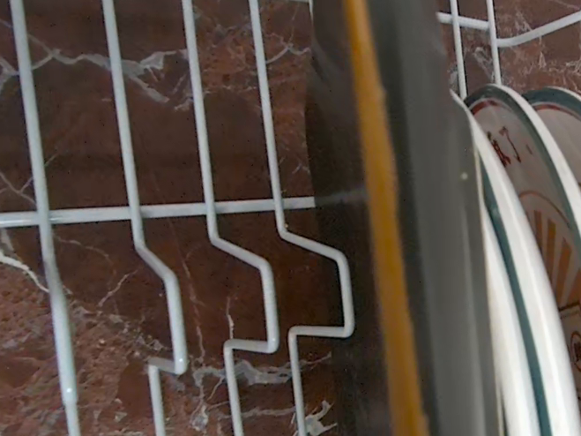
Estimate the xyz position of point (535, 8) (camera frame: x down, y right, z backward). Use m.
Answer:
(-0.122, 0.149, -0.348)

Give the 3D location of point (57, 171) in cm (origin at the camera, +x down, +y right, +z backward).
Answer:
(-1.4, -7.8, -25.4)

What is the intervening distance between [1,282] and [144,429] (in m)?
0.07

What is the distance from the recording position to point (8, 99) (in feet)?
0.82

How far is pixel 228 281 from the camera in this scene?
0.890ft

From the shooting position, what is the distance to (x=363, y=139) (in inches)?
2.93

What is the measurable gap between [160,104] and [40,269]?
7.2 centimetres

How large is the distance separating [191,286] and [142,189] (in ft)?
0.13

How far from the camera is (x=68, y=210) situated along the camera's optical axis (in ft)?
0.83

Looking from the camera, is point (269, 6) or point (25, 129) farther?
point (269, 6)

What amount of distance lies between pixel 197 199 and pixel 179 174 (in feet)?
0.04

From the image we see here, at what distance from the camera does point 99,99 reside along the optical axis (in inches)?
10.26

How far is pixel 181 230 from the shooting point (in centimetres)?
26.6

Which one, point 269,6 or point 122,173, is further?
point 269,6

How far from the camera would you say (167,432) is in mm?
259

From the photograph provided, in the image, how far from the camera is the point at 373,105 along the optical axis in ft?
0.24

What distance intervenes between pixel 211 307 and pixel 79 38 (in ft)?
0.35

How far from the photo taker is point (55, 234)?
25.2 cm

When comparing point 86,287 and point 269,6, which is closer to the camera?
point 86,287

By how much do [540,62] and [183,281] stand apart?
23.8cm

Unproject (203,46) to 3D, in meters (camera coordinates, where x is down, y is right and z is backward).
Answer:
(-0.066, -0.031, -0.276)
